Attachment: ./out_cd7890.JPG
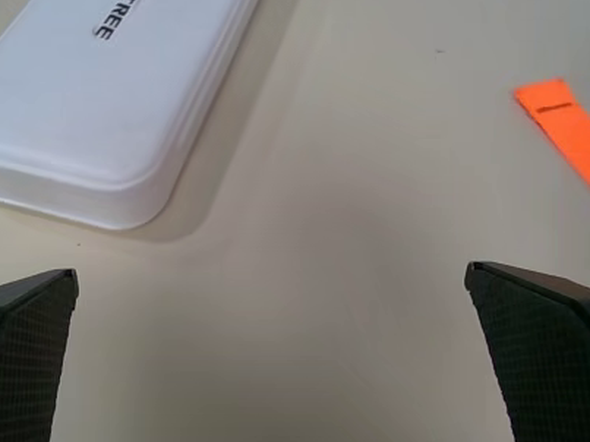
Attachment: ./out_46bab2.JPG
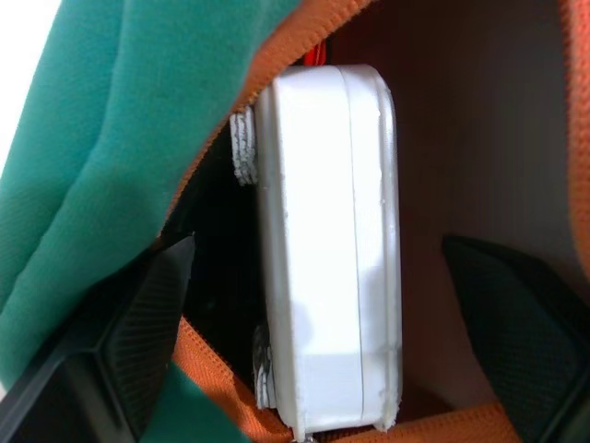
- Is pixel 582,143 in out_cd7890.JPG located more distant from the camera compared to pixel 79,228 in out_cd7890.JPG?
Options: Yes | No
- Yes
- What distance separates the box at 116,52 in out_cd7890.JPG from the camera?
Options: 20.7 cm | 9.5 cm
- 20.7 cm
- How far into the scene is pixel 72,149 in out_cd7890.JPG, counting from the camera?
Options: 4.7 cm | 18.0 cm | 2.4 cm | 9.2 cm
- 18.0 cm
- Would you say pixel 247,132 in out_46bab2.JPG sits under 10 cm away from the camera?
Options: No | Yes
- Yes
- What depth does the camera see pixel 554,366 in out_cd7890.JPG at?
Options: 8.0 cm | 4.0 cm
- 8.0 cm
